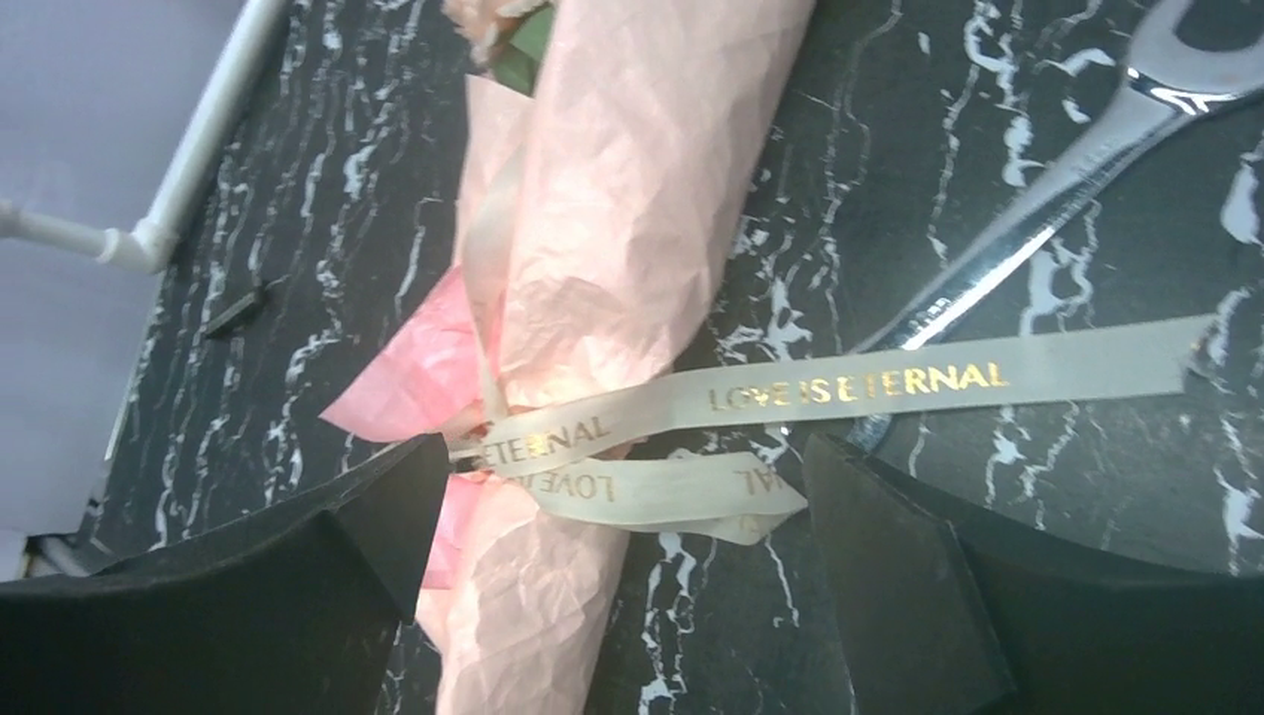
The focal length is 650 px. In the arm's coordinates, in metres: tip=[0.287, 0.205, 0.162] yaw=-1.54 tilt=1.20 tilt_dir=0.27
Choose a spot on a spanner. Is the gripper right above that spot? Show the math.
Spanner: at (1187, 82)
Where the gripper would land: (776, 478)
Offset right in the image ≈ 0.147 m
Offset up in the image ≈ 0.130 m
Image right, in the arm's axes = (cos(yaw), sin(yaw)) = (cos(-1.54), sin(-1.54)) = (0.031, -1.000)
Image up, in the arm's axes = (-sin(yaw), cos(yaw)) = (1.000, 0.031)
Move = offset right × image right + offset up × image up = 0.147 × (0.031, -1.000) + 0.130 × (1.000, 0.031) = (0.135, -0.143) m
New position = tip + move = (0.287, 0.205) + (0.135, -0.143) = (0.422, 0.062) m
Distance to move = √(0.135² + (-0.143)²) = 0.197 m
Lined up (within 0.02 m)? 0.197 ≥ 0.02, so no
